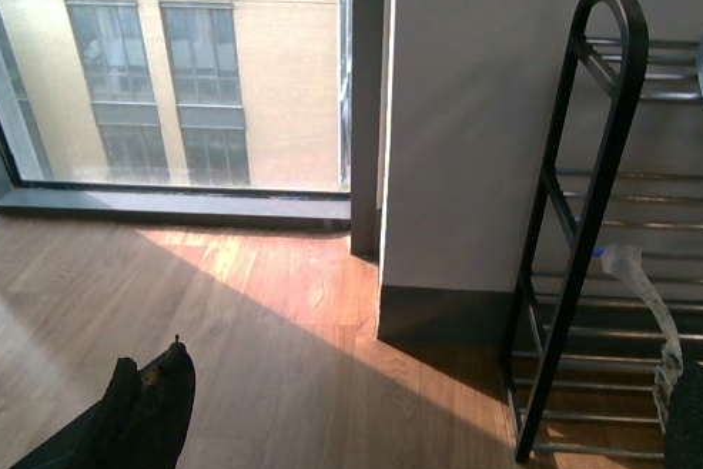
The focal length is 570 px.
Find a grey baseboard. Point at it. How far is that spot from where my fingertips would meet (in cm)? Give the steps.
Where the fingertips would meet: pixel (418, 364), depth: about 10.2 cm
Grey baseboard: pixel (415, 314), depth: about 78.9 cm
Ahead = object depth - fingertip depth = 78.9 - 10.2 = 68.7 cm
Right of the fingertips: about 5.6 cm
Down from the fingertips: about 7.5 cm
Total distance = sqrt(ahead^2 + right^2 + down^2) = sqrt(68.7^2 + 5.6^2 + 7.5^2) = 69.3 cm
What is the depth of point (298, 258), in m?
1.036
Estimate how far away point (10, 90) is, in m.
1.101
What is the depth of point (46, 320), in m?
0.885
